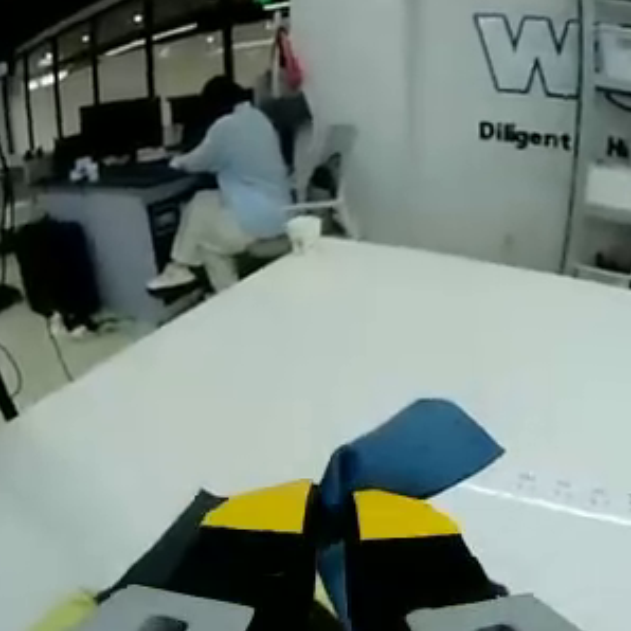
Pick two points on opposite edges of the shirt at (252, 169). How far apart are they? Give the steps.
Real size ≈ 39.0 cm
Edges: (222, 201), (278, 144)
Size in pixels = sqrt((278 - 222)^2 + (201 - 144)^2) = 80 px
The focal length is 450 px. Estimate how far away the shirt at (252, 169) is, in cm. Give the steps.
Depth = focal length * real size / size in pixels = 450 * 39.0 / 80 = 219.4 cm
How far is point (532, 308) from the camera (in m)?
0.731
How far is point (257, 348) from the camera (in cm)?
65.0
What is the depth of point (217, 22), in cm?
335.2
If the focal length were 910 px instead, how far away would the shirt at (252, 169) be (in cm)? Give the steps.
Depth = focal length * real size / size in pixels = 910 * 39.0 / 80 = 443.6 cm
